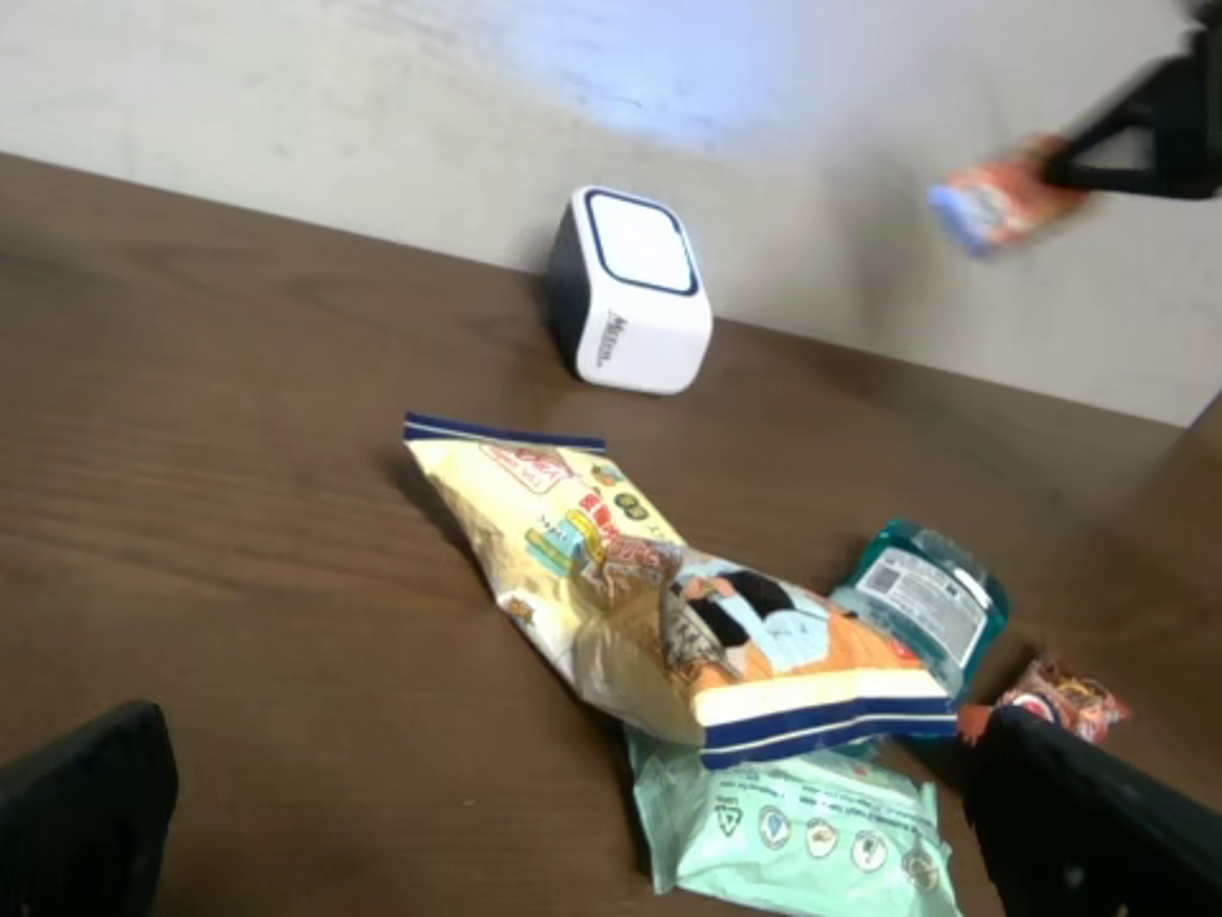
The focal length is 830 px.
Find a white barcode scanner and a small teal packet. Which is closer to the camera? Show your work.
White barcode scanner: pixel (630, 314), depth ≈ 48.9 cm
Small teal packet: pixel (800, 836), depth ≈ 26.1 cm
Depths: 26.1 < 48.9
Answer: small teal packet
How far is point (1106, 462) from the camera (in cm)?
75.3
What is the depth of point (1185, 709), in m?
0.462
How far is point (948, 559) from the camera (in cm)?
41.8
